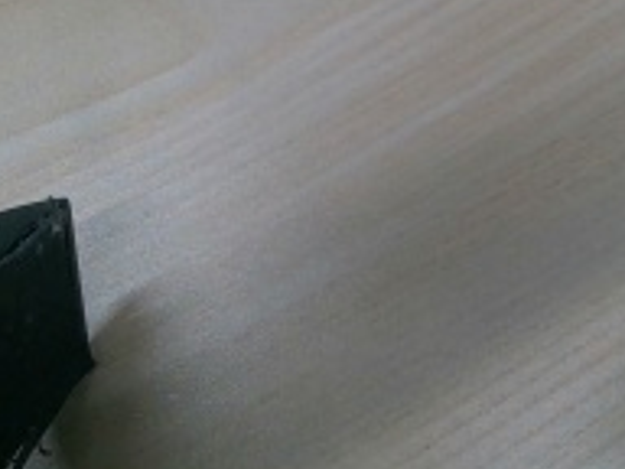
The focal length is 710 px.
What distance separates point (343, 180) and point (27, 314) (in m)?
0.052

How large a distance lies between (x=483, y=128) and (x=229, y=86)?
43mm

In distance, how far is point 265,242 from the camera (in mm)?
110

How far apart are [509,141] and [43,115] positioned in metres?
0.078

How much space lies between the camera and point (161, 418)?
0.101 m

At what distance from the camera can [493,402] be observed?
9.8cm

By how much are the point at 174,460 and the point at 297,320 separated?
0.025 m

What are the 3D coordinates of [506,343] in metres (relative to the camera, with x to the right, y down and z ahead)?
(0.028, 0.016, 0.101)

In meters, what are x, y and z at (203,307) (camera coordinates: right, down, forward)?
(-0.016, 0.011, 0.107)

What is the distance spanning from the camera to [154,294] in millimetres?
108

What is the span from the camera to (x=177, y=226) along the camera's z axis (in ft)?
0.367

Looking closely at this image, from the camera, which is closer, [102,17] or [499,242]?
[499,242]

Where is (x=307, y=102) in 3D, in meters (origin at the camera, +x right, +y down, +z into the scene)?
(-0.001, -0.022, 0.119)

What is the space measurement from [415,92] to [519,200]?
2.6 centimetres

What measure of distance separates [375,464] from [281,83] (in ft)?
0.207

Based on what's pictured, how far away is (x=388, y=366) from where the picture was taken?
0.332ft

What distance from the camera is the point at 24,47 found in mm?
127

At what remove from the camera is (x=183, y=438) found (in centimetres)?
10.0

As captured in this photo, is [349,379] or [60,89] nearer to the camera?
[349,379]

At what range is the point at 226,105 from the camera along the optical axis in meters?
0.120
